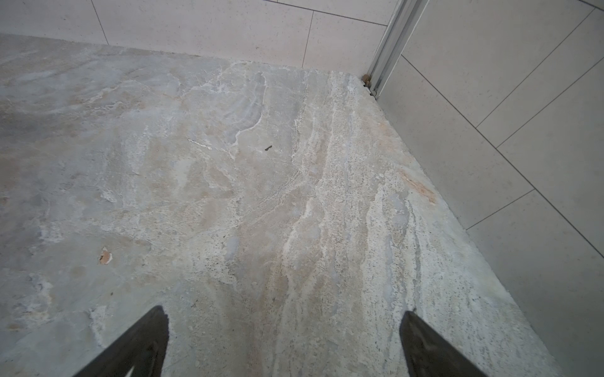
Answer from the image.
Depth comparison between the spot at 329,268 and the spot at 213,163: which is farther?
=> the spot at 213,163
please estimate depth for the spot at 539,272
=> approximately 22.2 cm
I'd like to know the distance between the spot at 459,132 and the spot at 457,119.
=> approximately 1.8 cm
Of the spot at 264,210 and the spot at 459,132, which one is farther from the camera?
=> the spot at 459,132
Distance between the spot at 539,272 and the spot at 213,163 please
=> approximately 35.6 cm
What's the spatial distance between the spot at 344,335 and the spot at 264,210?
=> approximately 11.3 cm
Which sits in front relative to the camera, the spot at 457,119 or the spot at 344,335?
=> the spot at 344,335
